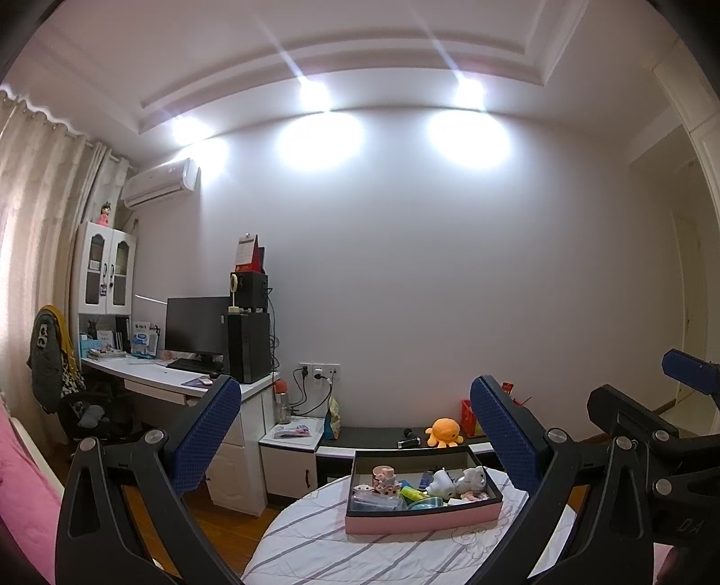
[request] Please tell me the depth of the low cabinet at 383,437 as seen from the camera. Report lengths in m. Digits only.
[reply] 1.395
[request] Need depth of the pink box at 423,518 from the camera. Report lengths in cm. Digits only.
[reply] 34.8
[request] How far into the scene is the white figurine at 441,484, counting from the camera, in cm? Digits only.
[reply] 43.5
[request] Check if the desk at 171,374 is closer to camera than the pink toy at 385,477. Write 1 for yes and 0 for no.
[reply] 0
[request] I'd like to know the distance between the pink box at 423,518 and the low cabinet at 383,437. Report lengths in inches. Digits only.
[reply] 44.2
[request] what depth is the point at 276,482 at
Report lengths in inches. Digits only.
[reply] 47.5
